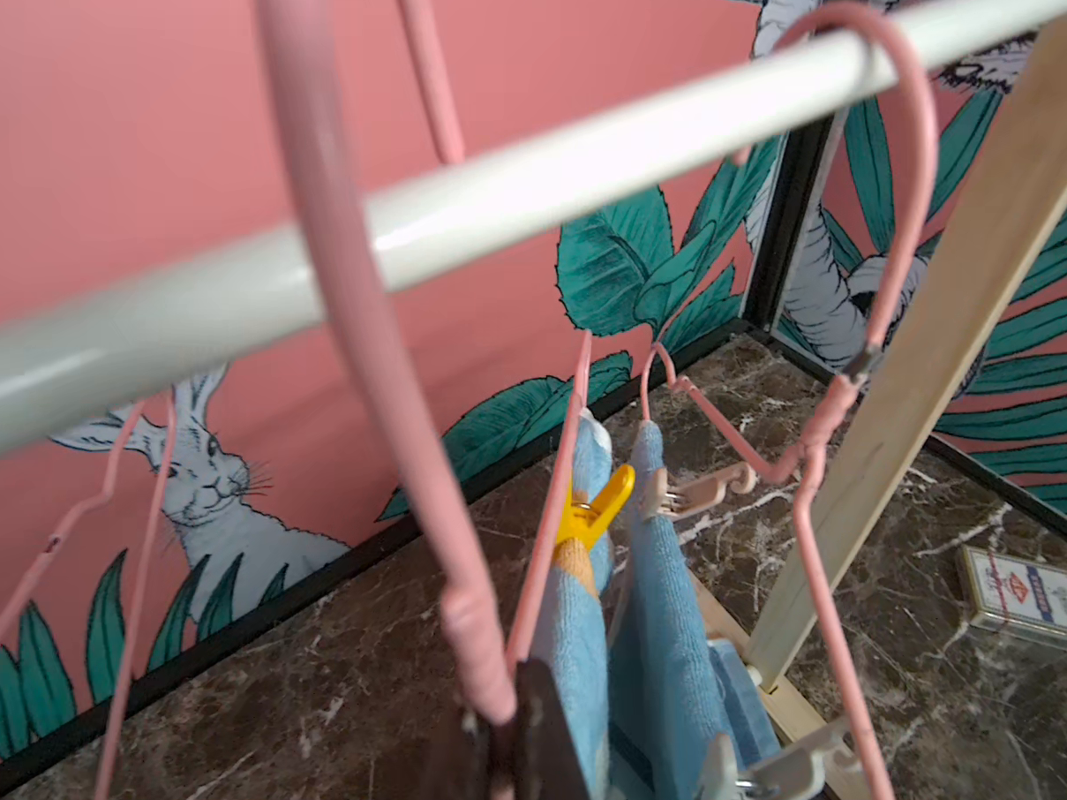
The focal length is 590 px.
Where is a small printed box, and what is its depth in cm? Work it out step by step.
Location: (1036, 601)
Edges: (1030, 639), (1048, 566)
Apparent size = sqrt((1048 - 1030)^2 + (639 - 566)^2) = 75 px
True size: about 6.1 cm
Distance = focal length * true size / apparent size = 590 * 6.1 / 75 = 48.0 cm
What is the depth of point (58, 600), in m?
0.430
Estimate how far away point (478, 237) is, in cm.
8.2
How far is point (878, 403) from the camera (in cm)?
27.3
